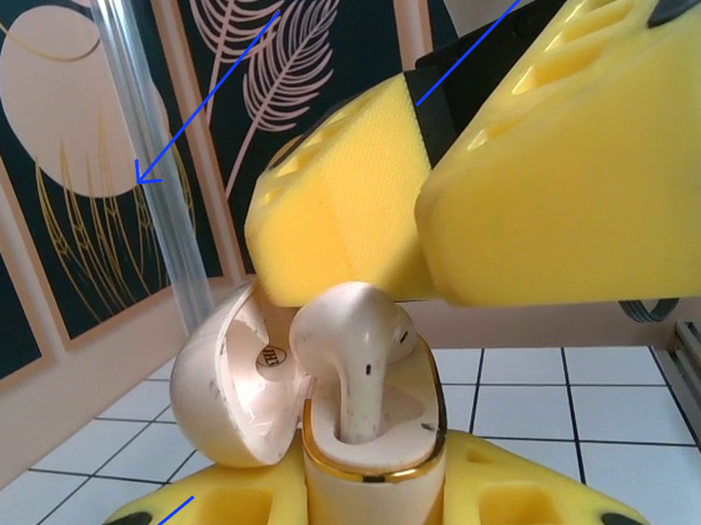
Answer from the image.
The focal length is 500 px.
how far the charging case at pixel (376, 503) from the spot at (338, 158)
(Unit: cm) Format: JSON {"result_cm": 6.1}
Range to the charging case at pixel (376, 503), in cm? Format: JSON {"result_cm": 6.5}
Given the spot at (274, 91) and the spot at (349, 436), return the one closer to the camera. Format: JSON {"result": "spot at (349, 436)"}
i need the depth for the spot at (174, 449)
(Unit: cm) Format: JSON {"result_cm": 55.9}
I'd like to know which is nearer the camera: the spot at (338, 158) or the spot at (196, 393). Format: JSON {"result": "spot at (196, 393)"}
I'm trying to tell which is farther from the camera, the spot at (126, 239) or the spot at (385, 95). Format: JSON {"result": "spot at (126, 239)"}
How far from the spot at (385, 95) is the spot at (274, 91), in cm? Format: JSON {"result_cm": 65.5}
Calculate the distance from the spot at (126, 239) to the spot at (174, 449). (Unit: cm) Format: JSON {"result_cm": 34.0}
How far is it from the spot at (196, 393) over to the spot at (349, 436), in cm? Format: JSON {"result_cm": 2.2}
